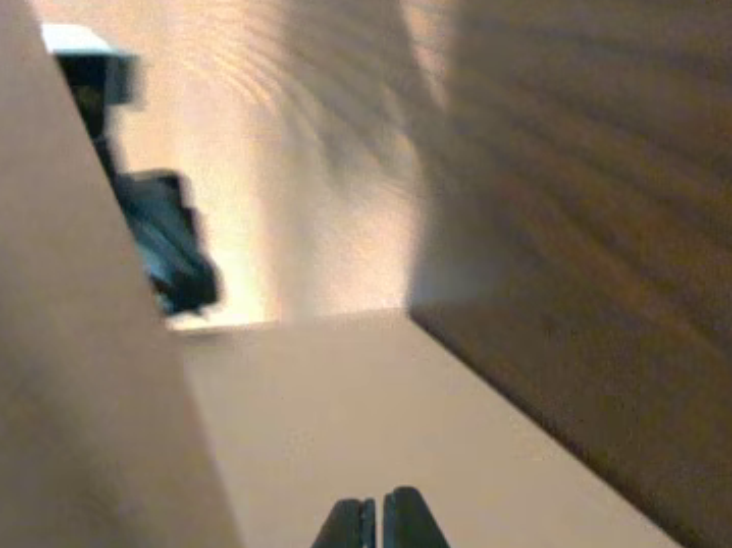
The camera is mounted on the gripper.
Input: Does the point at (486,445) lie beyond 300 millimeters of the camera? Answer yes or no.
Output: No.
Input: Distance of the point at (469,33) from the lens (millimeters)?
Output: 222 millimeters.
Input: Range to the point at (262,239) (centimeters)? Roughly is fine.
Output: 50 centimeters.
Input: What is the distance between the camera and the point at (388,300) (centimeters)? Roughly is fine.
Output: 30 centimeters.
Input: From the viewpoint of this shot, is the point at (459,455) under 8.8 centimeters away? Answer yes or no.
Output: No.
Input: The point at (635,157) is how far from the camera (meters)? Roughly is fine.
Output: 0.16 meters.
